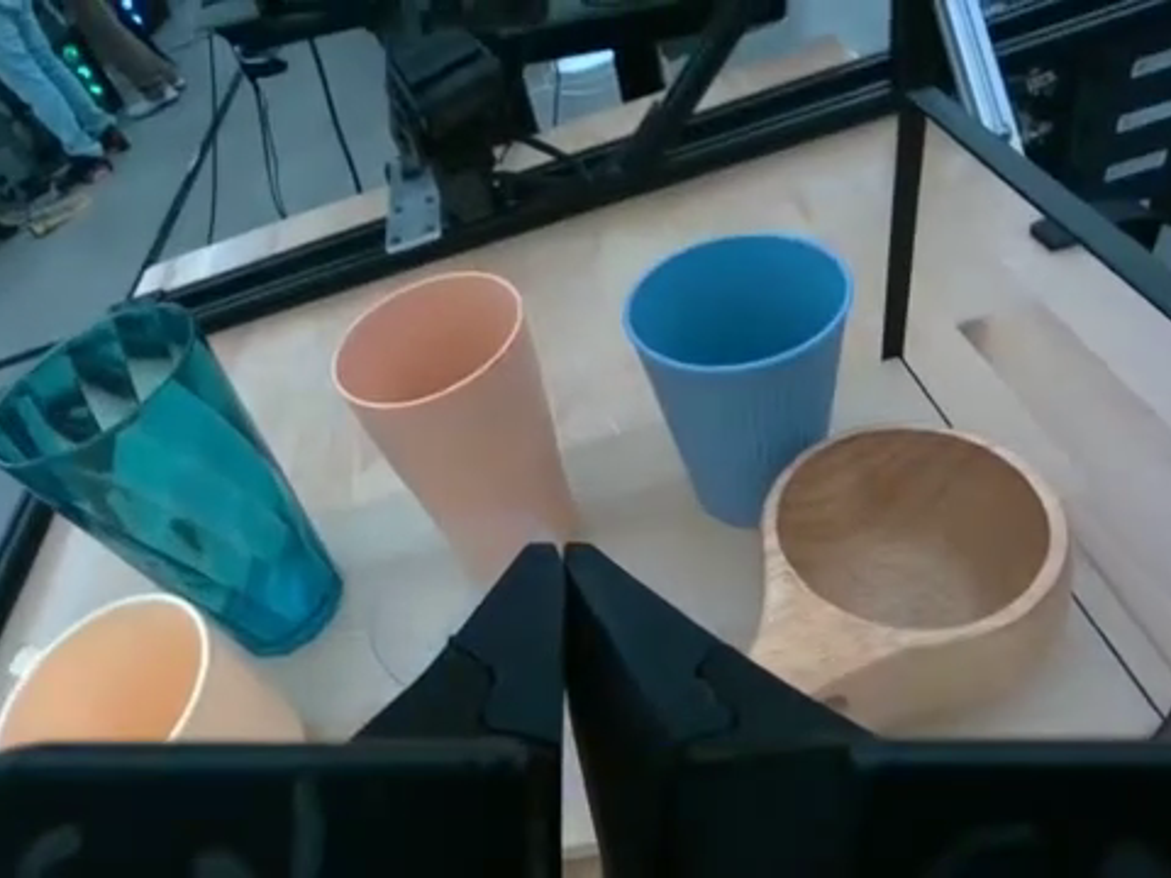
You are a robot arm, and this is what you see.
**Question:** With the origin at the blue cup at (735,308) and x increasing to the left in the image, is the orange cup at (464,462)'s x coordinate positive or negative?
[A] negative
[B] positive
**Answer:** B

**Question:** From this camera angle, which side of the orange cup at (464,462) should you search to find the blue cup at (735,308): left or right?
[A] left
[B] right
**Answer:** B

